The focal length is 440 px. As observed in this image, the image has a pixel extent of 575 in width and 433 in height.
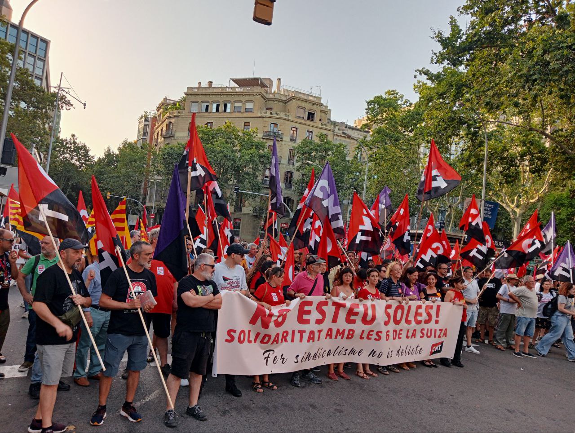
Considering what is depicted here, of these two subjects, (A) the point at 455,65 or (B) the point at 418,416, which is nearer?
(B) the point at 418,416

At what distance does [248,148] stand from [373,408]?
4268 centimetres

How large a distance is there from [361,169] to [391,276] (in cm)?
3584

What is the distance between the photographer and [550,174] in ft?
88.7

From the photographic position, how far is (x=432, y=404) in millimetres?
5688

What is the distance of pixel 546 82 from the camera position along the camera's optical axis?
12656 mm

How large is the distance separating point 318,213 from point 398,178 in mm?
28055

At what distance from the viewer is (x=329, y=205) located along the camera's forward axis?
295 inches

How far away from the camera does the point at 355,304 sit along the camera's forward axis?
6.54 m

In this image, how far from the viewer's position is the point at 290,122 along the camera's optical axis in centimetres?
5619

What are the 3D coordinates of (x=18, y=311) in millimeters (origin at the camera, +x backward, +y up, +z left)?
(-9156, -1991, 5635)

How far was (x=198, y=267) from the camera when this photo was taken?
4.60 metres

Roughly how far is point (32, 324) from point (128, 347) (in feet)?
6.25

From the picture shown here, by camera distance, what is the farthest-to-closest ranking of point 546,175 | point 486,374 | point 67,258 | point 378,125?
point 378,125 > point 546,175 > point 486,374 > point 67,258

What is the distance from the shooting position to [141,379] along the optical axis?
5633 mm

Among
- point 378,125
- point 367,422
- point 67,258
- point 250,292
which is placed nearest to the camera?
point 67,258

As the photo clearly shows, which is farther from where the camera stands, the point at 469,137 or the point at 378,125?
the point at 378,125

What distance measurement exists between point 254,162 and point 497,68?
32048 millimetres

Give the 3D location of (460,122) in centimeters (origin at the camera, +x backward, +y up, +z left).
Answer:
(-1675, 361, -664)

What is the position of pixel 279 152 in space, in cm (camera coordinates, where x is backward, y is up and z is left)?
(-5519, 814, 105)

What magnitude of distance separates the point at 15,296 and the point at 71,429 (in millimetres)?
8228

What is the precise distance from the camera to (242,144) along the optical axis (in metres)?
46.5

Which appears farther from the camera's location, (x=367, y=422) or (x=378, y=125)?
(x=378, y=125)
